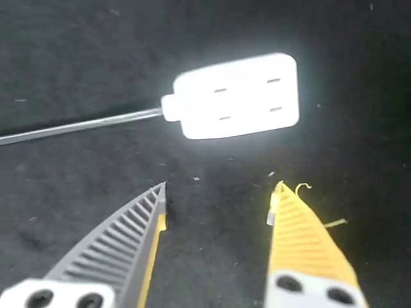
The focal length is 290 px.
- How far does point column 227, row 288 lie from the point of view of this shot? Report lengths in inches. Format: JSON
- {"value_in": 7.1}
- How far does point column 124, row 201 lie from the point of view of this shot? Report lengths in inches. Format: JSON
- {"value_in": 6.4}
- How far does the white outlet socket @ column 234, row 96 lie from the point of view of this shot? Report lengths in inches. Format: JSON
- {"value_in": 4.8}
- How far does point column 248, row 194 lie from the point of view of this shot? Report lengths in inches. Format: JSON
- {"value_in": 6.3}
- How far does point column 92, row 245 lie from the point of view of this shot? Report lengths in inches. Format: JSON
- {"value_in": 3.4}
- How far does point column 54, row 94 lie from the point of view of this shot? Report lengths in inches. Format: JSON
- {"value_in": 5.7}
